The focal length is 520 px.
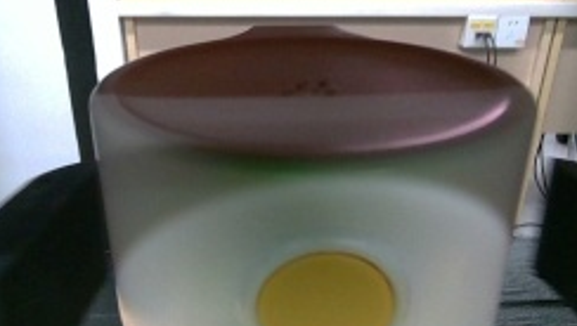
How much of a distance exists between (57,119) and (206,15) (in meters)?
0.494

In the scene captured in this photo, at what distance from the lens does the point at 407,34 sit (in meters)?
1.368

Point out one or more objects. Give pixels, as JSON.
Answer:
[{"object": "frosted white jar", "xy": [320, 225]}]

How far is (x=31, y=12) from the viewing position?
1.240 m

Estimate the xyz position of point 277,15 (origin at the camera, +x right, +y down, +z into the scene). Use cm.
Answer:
(-2.9, -38.2, 132.0)

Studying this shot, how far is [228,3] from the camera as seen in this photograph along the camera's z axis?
1293 millimetres

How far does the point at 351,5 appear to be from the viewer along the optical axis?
131.9 cm

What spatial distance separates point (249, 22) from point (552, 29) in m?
0.806

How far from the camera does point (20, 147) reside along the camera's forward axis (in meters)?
1.386

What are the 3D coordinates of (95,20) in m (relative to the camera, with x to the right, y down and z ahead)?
(-0.492, -0.365, 1.279)

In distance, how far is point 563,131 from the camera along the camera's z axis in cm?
152.3

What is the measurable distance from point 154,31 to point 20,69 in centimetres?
36.3

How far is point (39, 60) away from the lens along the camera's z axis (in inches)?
50.73

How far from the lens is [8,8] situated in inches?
48.47
